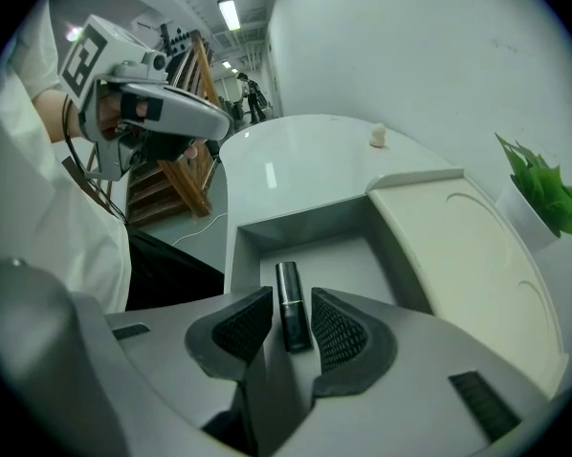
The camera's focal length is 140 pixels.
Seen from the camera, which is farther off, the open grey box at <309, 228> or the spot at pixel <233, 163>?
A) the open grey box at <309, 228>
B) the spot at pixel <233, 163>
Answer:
B
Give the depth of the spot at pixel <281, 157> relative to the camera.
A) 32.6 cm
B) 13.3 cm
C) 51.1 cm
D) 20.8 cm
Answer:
A
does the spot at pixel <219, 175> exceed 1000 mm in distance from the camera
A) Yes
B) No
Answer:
A
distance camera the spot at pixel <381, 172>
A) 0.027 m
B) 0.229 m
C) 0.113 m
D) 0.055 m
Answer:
B
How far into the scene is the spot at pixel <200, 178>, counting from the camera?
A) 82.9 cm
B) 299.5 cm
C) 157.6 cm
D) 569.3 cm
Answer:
C
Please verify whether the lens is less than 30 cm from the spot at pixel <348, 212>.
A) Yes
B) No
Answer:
A
